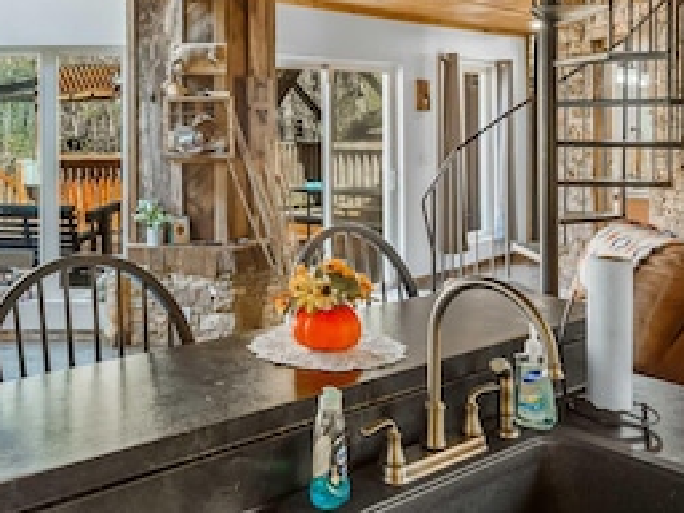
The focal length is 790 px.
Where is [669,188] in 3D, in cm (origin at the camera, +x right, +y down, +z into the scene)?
(175, -40, 501)

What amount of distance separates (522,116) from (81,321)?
5286 millimetres

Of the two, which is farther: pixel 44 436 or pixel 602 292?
pixel 602 292

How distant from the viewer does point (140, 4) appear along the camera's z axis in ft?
17.5

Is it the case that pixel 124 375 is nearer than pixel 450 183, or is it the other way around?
pixel 124 375

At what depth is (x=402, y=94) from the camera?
24.6 feet

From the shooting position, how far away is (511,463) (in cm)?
164

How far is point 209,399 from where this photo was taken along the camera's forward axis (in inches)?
55.3

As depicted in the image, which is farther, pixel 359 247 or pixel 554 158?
pixel 359 247

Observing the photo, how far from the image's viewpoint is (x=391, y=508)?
1361 millimetres

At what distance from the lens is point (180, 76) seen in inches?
201

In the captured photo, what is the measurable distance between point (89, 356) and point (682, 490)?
439cm

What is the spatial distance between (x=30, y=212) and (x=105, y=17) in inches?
64.4

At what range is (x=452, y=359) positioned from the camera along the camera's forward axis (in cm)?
179

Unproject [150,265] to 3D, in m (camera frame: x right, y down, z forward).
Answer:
(-1.30, 0.07, 5.23)

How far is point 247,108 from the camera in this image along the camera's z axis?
542 centimetres

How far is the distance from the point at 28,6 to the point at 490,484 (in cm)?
534

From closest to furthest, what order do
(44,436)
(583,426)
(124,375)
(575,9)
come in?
1. (44,436)
2. (124,375)
3. (583,426)
4. (575,9)

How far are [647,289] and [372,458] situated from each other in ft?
8.10

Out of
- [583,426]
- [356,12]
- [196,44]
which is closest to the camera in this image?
[583,426]

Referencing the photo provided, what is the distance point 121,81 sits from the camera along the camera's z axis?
5.77m

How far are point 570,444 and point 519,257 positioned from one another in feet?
24.0

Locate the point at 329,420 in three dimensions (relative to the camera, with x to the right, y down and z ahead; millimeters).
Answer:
(-29, 264, 1330)
